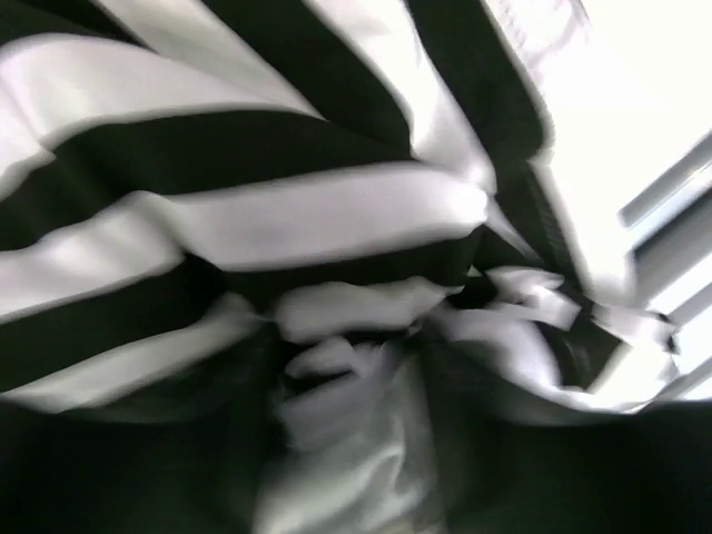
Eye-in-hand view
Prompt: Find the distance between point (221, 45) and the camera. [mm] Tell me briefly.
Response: Roughly 117 millimetres.

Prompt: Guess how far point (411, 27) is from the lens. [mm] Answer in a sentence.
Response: It's about 117 millimetres away.

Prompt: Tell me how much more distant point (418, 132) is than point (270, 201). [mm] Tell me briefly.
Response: Close to 20 millimetres.

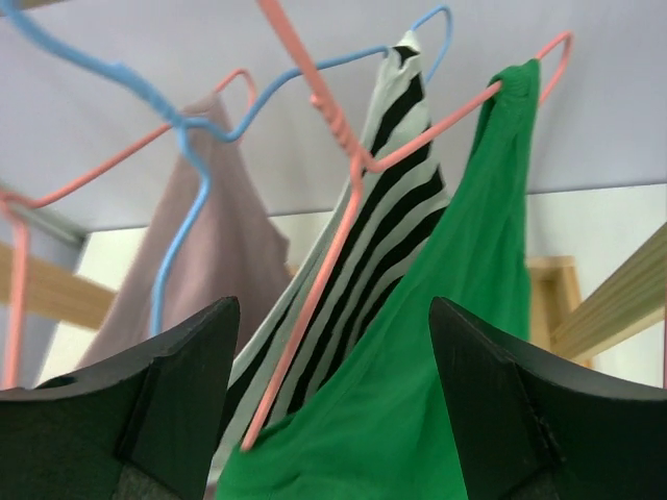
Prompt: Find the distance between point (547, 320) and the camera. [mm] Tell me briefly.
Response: Roughly 547 millimetres.

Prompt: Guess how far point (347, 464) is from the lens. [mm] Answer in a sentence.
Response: It's about 237 millimetres away.

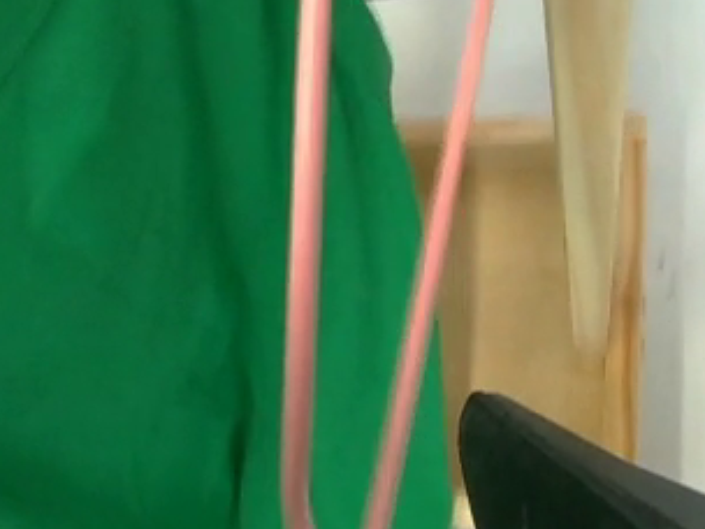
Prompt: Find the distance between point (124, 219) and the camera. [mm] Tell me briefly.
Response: Roughly 291 millimetres.

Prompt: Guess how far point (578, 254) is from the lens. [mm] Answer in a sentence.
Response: It's about 340 millimetres away.

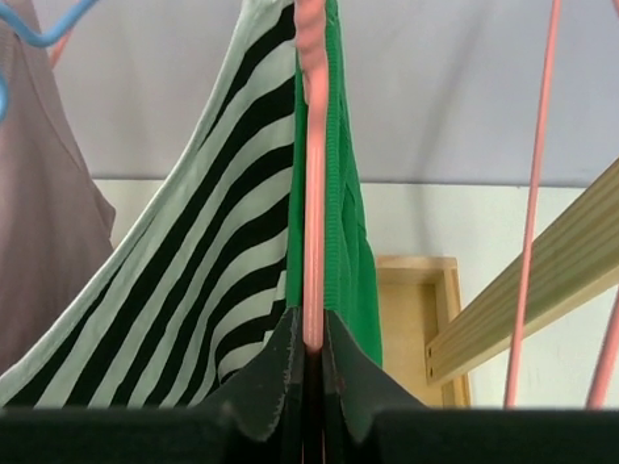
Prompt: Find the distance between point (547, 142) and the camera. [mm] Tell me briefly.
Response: Roughly 622 millimetres.

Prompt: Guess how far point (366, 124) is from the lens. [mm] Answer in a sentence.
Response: It's about 595 millimetres away.

